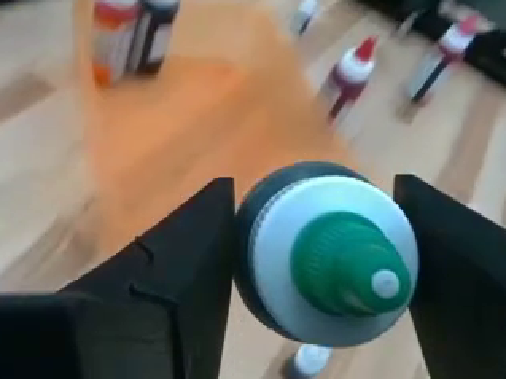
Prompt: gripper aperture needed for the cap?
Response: I'd estimate 1.8 cm.

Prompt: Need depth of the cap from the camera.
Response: It's roughly 7.6 cm from the lens.

